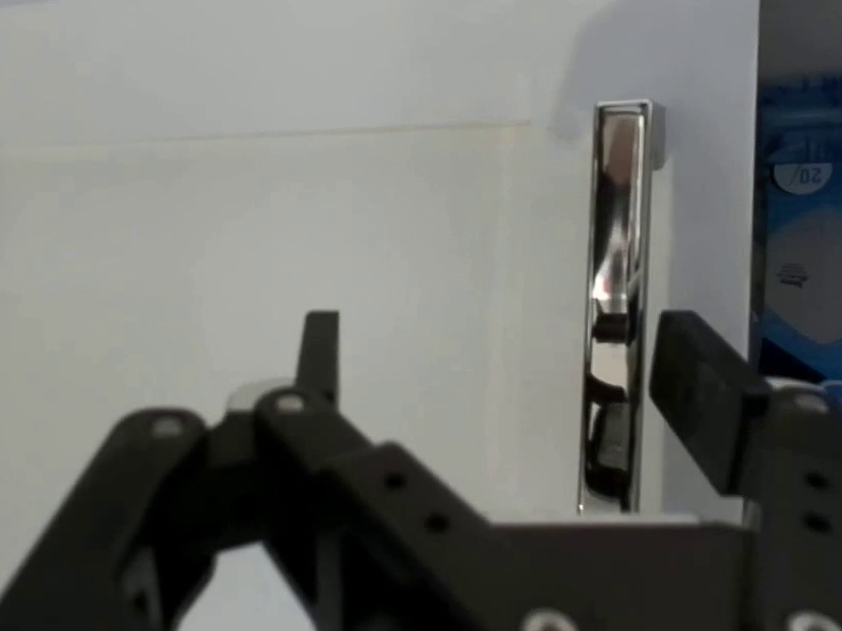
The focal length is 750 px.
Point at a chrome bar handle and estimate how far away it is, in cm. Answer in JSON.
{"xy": [618, 236], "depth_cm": 17.9}
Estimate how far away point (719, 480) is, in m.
0.136
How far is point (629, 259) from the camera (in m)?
0.177
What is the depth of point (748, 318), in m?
0.191
